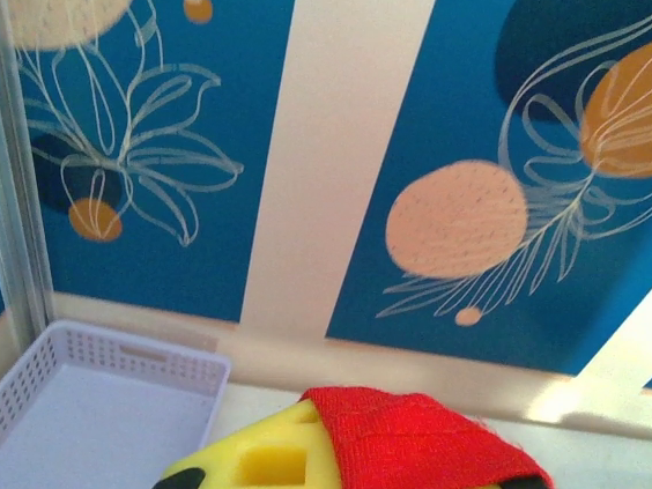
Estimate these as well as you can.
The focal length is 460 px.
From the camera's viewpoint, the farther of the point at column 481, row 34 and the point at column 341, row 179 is the point at column 341, row 179.
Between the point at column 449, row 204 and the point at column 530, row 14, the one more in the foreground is the point at column 530, row 14.
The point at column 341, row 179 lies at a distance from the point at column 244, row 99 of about 13.3 centimeters.
